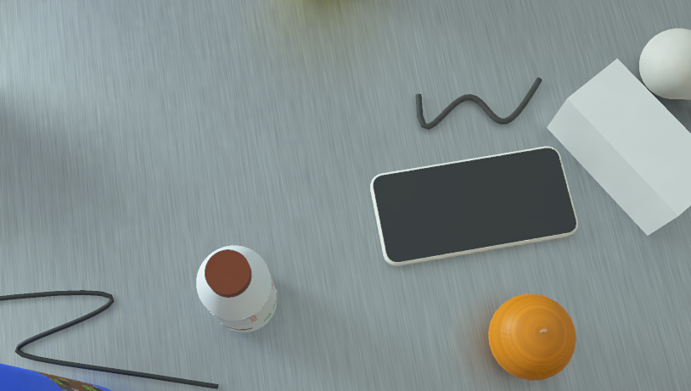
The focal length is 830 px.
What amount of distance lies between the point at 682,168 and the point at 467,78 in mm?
191

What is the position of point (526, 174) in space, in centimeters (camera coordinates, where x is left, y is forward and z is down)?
(-14.9, 68.2, -1.7)

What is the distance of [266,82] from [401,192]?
0.494 ft

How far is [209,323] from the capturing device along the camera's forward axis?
652mm

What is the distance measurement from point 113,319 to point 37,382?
0.662 ft

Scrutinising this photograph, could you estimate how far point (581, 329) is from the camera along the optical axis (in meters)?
0.66

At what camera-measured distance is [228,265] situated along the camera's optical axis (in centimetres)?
54.8

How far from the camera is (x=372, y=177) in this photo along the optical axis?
688mm

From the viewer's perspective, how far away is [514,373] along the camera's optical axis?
2.007 feet

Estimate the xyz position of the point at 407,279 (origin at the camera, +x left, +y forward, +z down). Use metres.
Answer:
(-0.050, 0.665, 0.067)

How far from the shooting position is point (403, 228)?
668 millimetres

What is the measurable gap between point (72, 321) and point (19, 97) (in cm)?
19.9

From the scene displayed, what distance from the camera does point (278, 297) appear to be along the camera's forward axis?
65.9 cm

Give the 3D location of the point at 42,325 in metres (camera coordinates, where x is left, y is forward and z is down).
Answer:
(0.237, 0.650, 0.101)

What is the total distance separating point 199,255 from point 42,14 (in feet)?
0.85

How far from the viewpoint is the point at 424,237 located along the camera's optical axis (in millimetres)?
666

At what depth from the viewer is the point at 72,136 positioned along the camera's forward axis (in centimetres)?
69.4
